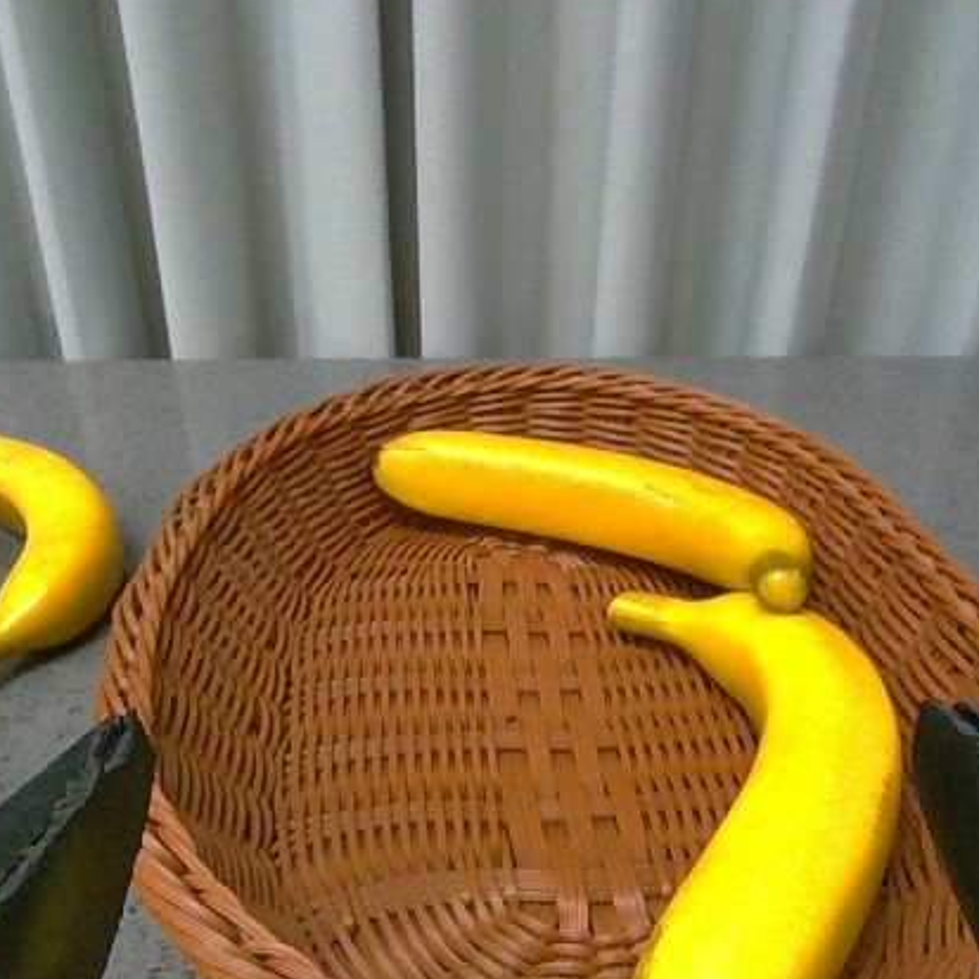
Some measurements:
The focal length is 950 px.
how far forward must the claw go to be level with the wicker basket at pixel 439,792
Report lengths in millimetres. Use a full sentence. Looking down the gripper's axis, the fingertips are behind the wicker basket at pixel 439,792 by 131 mm.
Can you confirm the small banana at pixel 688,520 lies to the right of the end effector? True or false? True
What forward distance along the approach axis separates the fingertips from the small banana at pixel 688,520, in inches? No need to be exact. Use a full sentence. Only counting the approach direction, the small banana at pixel 688,520 is forward of the fingertip plane by 9 in.
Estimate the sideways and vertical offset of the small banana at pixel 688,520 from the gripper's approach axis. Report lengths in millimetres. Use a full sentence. The sideways and vertical offset from the gripper's axis to the small banana at pixel 688,520 is 88 mm to the right and 106 mm down.
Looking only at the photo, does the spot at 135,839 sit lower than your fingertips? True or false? True.
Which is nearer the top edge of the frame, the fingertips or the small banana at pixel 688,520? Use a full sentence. The small banana at pixel 688,520 is nearer the top of the frame than the fingertips.
